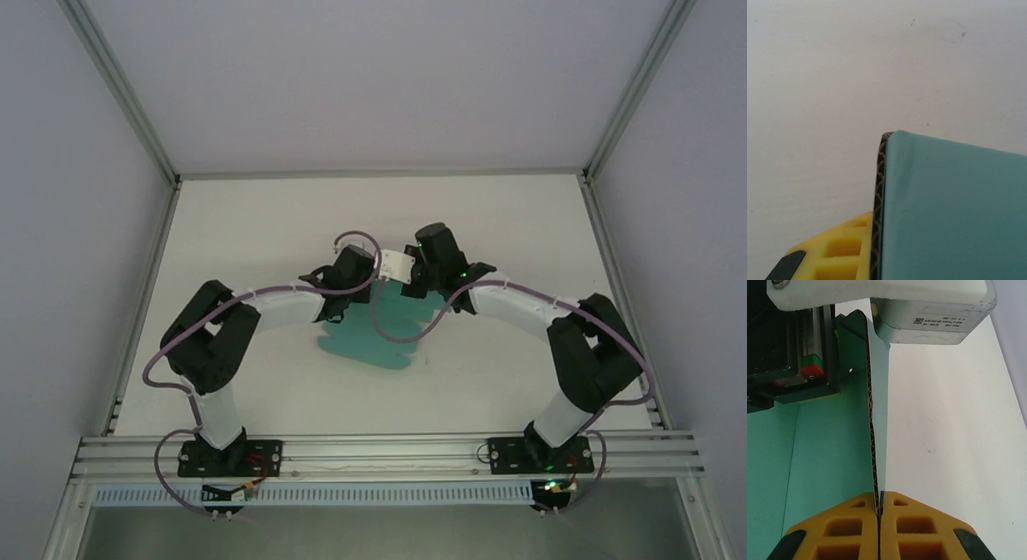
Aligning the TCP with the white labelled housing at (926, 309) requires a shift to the right.
